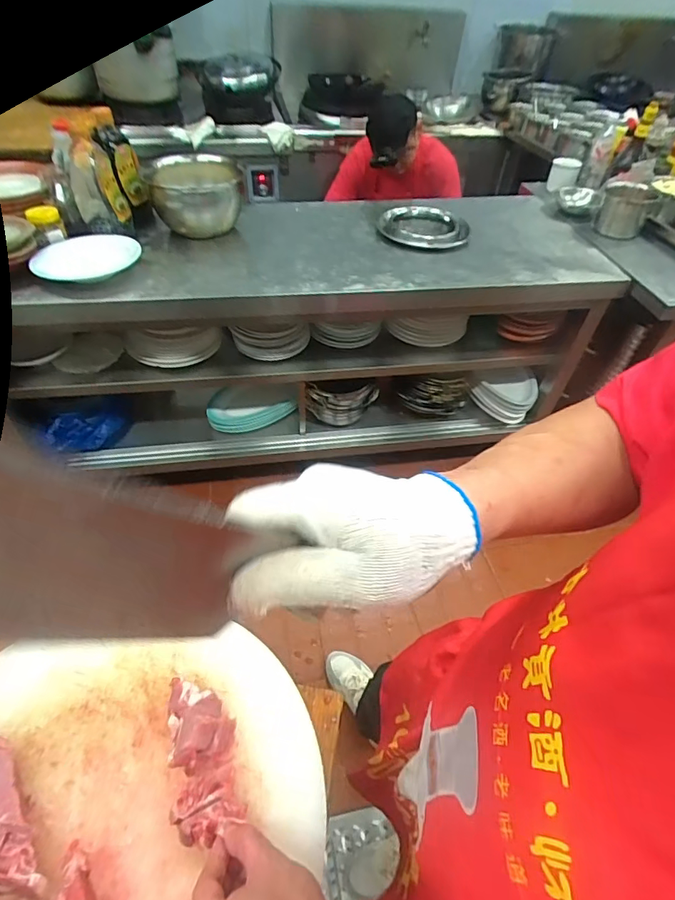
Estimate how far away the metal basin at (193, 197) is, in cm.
141.1
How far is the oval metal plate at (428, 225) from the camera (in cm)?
137.0
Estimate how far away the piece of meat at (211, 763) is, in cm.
44.2
